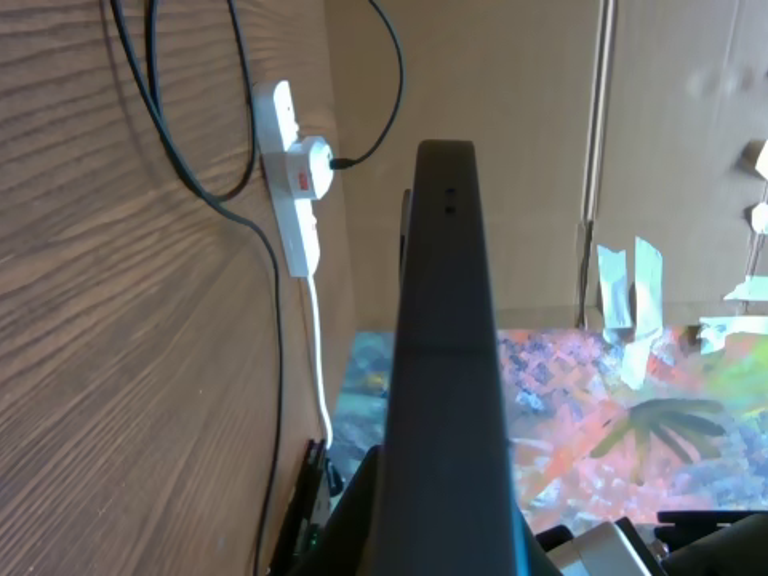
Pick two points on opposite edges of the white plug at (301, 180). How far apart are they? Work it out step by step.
Real size: about 19.8 cm
Opposite edges: (281, 81), (318, 260)
Apparent size = sqrt((318 - 281)^2 + (260 - 81)^2) = 183 px
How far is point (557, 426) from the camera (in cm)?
113.2
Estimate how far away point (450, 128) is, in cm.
87.2
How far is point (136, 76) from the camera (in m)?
0.283
